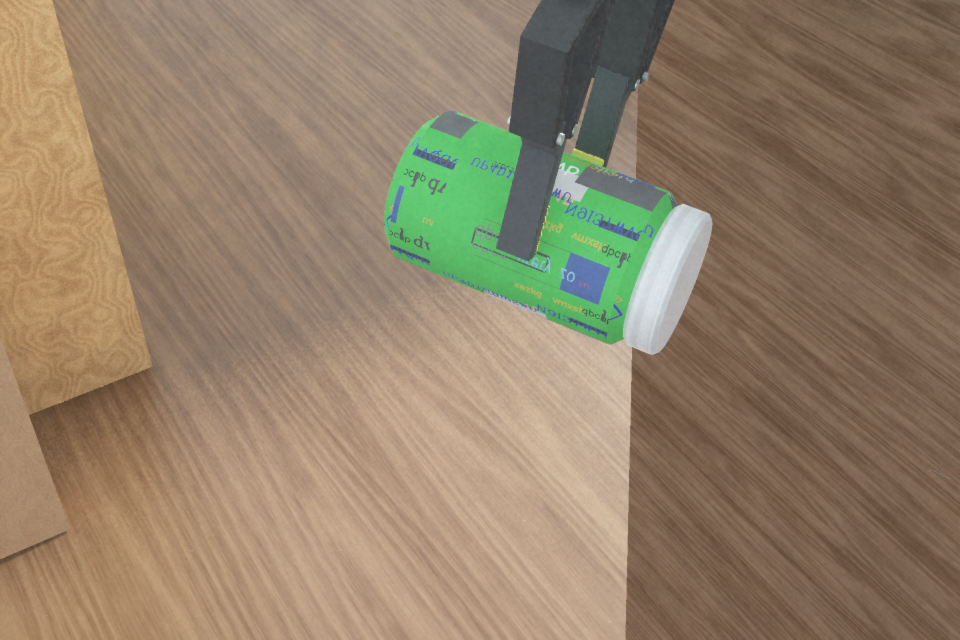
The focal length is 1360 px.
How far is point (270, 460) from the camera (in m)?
1.777
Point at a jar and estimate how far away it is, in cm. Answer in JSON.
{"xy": [587, 246], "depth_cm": 54.6}
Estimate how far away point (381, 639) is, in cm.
154.6
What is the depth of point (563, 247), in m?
0.548
